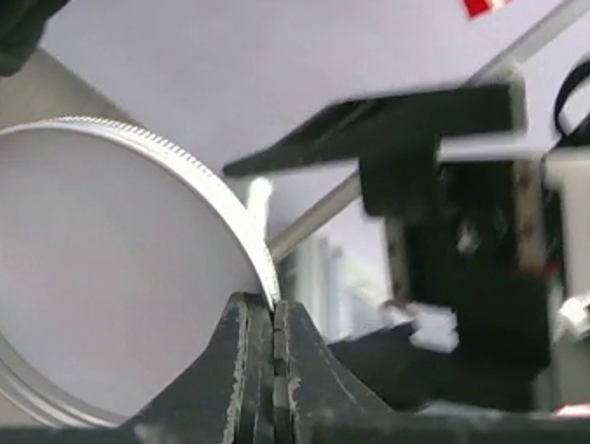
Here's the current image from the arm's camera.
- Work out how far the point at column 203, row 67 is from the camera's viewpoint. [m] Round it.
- I'd say 0.83 metres.
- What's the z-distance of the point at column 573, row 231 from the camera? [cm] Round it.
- Looks like 27 centimetres.
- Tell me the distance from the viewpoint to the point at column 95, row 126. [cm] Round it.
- The point at column 95, row 126 sits about 14 centimetres away.
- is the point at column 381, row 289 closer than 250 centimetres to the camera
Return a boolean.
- true
